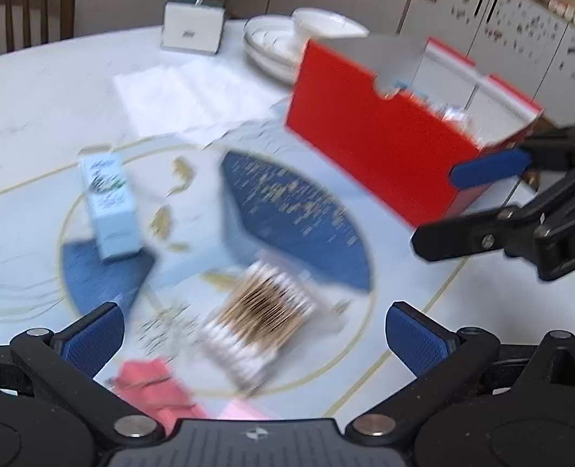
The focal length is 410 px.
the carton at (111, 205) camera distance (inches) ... 10.3
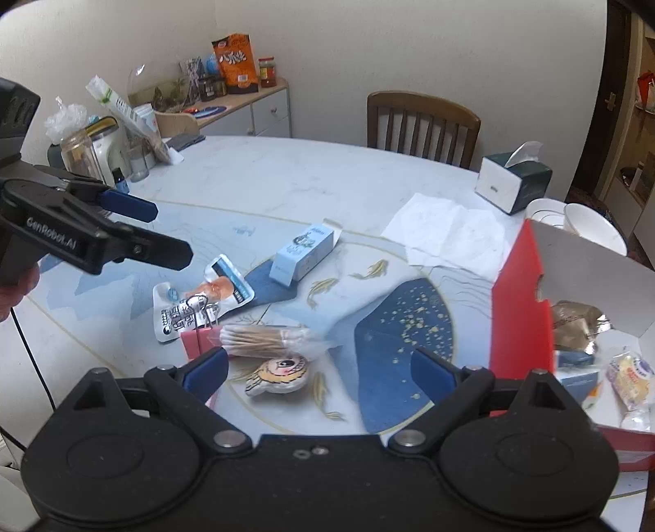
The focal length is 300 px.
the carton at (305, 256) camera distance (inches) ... 12.9
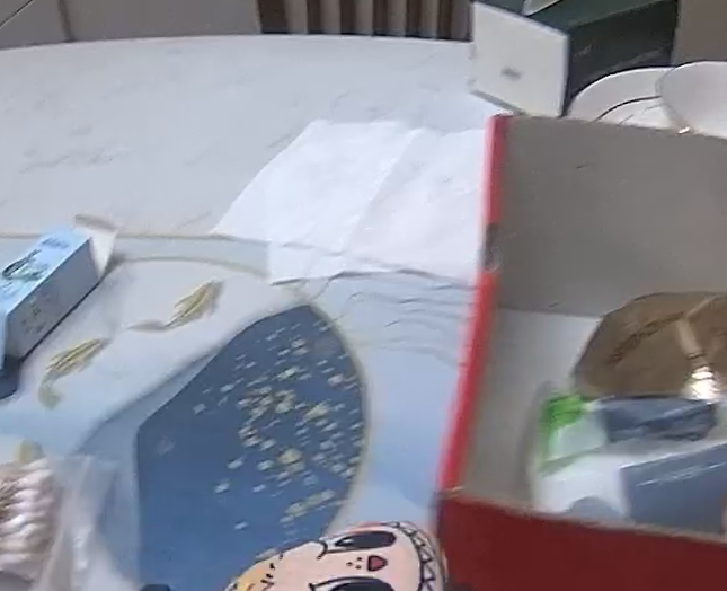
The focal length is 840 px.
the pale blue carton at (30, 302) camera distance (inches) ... 15.6
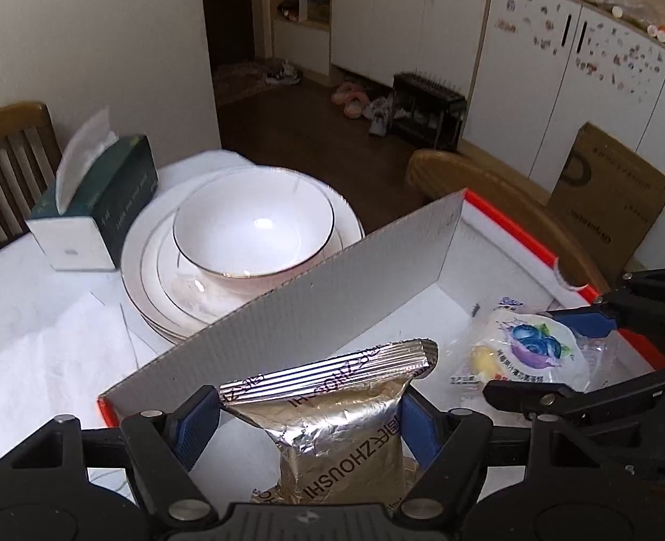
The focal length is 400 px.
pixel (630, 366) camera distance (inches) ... 8.2
